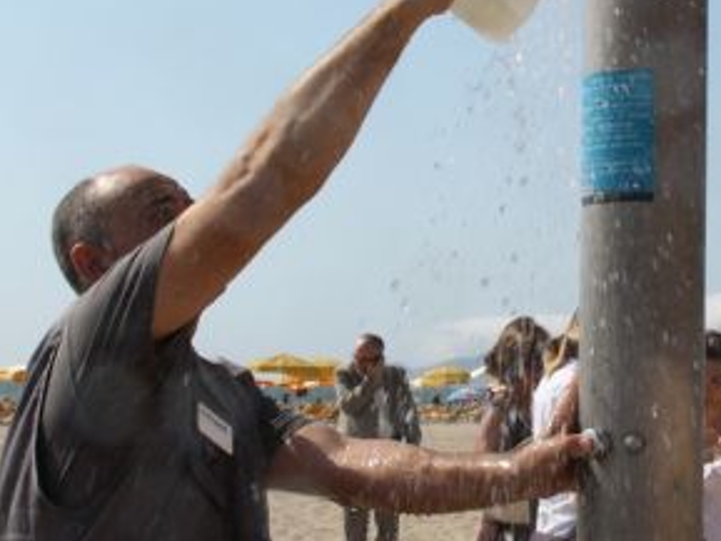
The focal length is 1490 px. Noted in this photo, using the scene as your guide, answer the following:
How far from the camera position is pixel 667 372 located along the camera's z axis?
7.79ft

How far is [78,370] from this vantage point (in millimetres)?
2104

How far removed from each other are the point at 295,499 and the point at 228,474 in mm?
16374

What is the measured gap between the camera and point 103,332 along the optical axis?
81.2 inches

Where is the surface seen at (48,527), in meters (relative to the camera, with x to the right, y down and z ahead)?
(-0.45, 0.38, 2.21)

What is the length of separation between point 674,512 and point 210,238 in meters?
0.92

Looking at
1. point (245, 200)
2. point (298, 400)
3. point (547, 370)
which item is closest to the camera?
point (245, 200)

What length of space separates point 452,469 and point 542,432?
2.11 meters

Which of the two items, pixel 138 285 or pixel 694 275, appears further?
pixel 694 275

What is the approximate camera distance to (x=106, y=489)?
7.16 feet

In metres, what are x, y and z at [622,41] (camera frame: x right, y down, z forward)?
(0.43, -0.38, 2.44)

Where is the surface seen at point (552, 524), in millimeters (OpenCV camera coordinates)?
(608, 807, 4659)

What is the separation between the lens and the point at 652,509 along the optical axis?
2.38 m

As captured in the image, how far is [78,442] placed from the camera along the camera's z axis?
84.8 inches

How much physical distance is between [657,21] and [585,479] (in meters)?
0.77

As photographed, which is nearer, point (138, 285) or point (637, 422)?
point (138, 285)

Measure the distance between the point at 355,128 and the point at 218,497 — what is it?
2.08 feet

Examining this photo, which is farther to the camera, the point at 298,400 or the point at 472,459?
the point at 298,400

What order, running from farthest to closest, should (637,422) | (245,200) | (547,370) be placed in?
1. (547,370)
2. (637,422)
3. (245,200)

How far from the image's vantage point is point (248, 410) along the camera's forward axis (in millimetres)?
2509

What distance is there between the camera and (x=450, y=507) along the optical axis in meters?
2.53

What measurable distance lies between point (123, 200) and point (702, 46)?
3.21 ft

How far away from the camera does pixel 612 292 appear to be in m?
2.43
